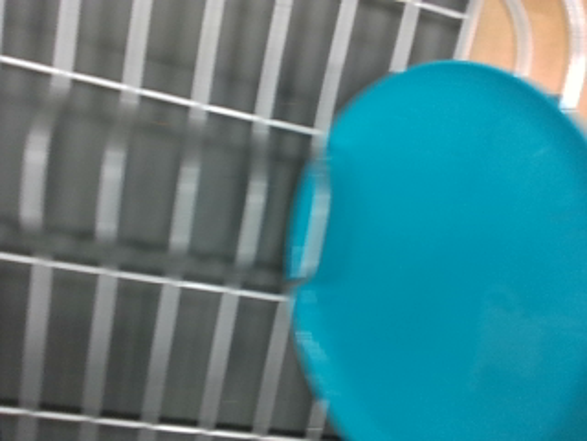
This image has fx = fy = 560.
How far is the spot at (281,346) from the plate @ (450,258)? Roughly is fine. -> 13 centimetres.
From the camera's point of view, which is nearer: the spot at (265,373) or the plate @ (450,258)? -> The plate @ (450,258).
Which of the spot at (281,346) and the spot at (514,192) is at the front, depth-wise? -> The spot at (514,192).
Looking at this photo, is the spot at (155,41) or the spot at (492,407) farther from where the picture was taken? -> The spot at (155,41).
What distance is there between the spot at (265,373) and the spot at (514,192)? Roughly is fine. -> 18 centimetres.
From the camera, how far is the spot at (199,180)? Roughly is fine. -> 30 centimetres.
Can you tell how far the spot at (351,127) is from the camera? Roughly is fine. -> 27 centimetres.
